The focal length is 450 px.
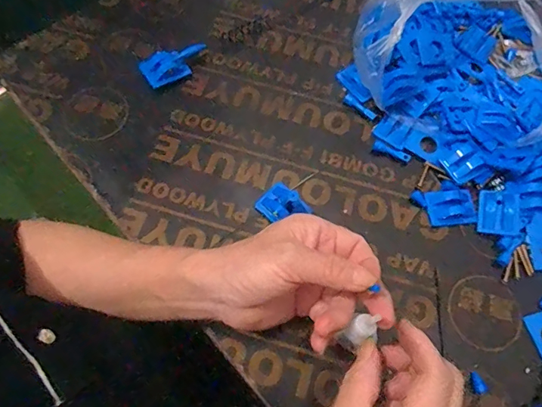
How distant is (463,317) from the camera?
385mm

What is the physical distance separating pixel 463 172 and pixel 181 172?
27.1cm

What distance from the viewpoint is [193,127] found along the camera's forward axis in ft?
1.481

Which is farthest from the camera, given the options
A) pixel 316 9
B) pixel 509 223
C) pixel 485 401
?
pixel 316 9

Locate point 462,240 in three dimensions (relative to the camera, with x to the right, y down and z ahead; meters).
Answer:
(0.176, 0.034, 0.412)

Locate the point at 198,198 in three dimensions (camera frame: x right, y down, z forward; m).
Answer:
(-0.068, -0.005, 0.419)

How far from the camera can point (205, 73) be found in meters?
0.476

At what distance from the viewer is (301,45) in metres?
0.502

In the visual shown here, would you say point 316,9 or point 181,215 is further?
point 316,9

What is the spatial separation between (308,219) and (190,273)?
0.093 meters

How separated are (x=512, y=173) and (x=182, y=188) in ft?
1.034

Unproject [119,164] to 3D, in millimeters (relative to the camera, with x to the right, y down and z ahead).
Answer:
(-147, -38, 435)

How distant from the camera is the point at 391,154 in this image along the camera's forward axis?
446 millimetres

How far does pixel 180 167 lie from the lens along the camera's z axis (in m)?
0.433

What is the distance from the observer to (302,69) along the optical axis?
1.601 ft

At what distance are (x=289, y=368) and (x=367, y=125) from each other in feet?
0.812

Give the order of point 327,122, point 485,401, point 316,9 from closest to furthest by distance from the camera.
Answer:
point 485,401 → point 327,122 → point 316,9

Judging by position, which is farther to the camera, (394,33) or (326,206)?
(326,206)

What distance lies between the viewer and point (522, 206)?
419mm

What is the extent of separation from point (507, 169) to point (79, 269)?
392 millimetres

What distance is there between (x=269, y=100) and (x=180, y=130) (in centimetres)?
9.9

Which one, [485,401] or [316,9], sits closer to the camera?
[485,401]

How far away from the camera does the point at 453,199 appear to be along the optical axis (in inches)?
16.67
